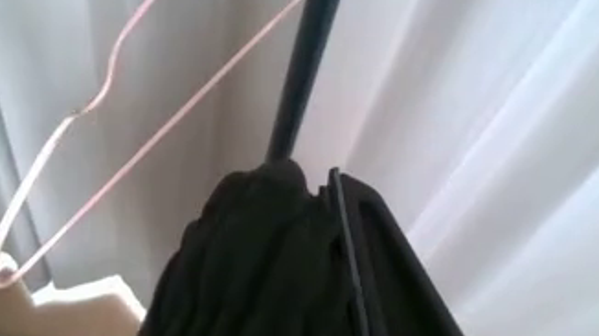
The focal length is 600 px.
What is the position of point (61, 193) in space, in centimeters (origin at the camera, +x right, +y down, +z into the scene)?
(-41.7, 4.5, 102.1)

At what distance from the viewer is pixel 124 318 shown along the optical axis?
1.315 metres

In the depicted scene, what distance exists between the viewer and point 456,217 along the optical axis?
3.134ft

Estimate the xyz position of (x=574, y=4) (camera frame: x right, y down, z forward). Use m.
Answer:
(0.277, -0.164, 0.634)

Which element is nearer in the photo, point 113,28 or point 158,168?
point 113,28

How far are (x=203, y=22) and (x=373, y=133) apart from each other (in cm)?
28.1

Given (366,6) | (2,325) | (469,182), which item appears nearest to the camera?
(366,6)

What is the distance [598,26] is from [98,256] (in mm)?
987

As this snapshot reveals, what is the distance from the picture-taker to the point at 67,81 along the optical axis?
84.3 cm

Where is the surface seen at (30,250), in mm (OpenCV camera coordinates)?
(-537, 165, 1150)

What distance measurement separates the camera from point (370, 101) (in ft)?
2.699

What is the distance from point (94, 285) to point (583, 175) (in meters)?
1.025

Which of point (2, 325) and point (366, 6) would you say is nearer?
point (366, 6)

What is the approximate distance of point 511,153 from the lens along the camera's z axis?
82.1 cm

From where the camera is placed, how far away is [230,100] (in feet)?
2.811

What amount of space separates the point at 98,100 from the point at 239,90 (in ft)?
0.682

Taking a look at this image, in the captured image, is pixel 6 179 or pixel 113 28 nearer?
pixel 113 28

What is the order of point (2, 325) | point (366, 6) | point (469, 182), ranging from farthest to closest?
point (2, 325), point (469, 182), point (366, 6)

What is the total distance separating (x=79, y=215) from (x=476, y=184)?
0.697m

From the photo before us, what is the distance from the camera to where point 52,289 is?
129.5 centimetres

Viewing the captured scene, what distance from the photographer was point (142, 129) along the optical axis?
874mm

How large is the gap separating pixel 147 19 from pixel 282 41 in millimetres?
162

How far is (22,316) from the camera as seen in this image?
4.150 ft
